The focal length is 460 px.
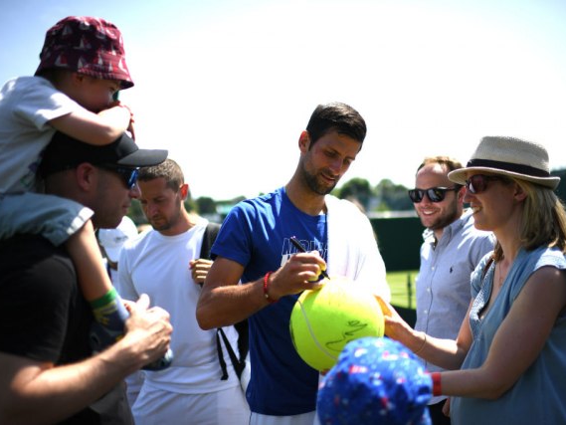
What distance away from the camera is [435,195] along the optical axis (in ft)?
14.6

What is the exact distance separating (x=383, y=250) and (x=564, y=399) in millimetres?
25538

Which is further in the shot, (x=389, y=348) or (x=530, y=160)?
(x=530, y=160)

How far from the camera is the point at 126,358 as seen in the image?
5.49 ft

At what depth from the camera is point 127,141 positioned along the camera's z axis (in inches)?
84.2

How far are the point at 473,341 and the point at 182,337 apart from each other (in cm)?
228

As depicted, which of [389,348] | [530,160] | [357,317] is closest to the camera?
[389,348]

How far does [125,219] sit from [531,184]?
5.85 meters

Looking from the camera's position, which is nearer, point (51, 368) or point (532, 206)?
point (51, 368)

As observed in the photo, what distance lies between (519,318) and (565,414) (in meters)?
0.49

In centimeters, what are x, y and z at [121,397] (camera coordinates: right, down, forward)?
(-71, 82, 204)

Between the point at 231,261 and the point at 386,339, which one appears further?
the point at 231,261

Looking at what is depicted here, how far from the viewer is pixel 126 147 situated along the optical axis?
2104 millimetres

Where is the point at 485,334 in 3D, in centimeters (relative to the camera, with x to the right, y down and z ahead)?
(103, 62, 232)

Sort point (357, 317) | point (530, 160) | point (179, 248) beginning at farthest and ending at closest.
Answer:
point (179, 248)
point (530, 160)
point (357, 317)

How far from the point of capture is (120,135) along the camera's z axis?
2.10 metres

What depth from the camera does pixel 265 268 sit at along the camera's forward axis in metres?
2.78

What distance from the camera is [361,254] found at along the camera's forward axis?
2.91m

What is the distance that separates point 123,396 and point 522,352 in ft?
5.96

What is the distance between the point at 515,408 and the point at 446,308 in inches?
76.5

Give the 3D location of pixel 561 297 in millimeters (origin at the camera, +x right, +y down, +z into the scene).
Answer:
(1281, 389, 2087)

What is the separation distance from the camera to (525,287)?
2134 millimetres

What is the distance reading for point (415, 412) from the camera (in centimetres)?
139
